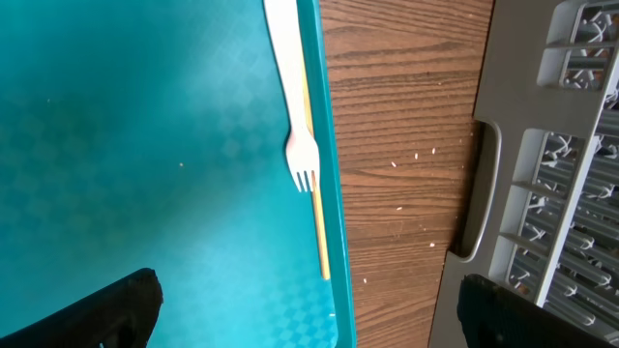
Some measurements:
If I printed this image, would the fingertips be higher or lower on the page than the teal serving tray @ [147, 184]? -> lower
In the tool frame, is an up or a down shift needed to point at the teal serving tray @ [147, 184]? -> down
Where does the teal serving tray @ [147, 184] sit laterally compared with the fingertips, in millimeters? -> 119 mm left
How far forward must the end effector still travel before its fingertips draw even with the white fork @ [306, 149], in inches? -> ~6.3 in
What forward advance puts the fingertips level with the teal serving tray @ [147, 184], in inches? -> ~5.2 in
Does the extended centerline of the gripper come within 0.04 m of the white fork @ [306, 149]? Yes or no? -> yes
